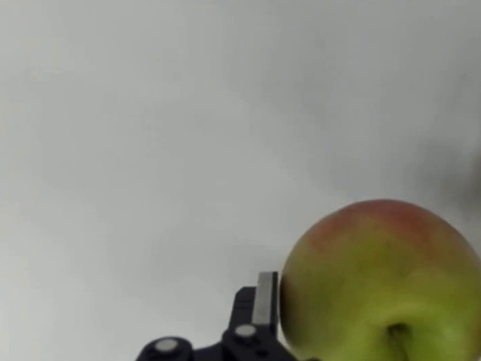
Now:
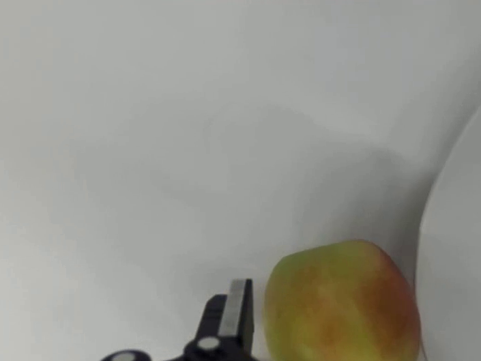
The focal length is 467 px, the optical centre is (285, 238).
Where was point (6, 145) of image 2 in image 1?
[23, 172]
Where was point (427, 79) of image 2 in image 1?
out of view
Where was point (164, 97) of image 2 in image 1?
[198, 89]
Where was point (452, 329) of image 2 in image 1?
out of view
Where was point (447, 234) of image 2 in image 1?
out of view
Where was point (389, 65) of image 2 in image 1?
[444, 15]
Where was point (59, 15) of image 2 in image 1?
[58, 13]
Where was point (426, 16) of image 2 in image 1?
out of view
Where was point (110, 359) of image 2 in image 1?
on the gripper
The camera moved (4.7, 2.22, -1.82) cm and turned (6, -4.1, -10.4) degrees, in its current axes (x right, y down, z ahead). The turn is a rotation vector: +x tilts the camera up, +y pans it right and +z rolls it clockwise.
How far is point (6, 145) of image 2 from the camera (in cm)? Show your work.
In image 1: (23, 172)
Lens distortion: small
Without the rotation = (23, 172) rotated by (-6, 4.1, 10.4) degrees = (79, 182)
Parallax in x = 79 - 6 = 73 px
Pixels from centre = 79 - 285 = -206 px
Depth = (focal length × move right - pixels from centre × move ahead) / parallax = (467 × 4.7 - (-206) × (-1.82)) / 73 = (2194.9 - 374.92) / 73 = 1819.98 / 73 = 24.9 cm
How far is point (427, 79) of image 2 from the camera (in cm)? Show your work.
In image 1: out of view, so can't triangulate
Depth ≈ 21.6 cm
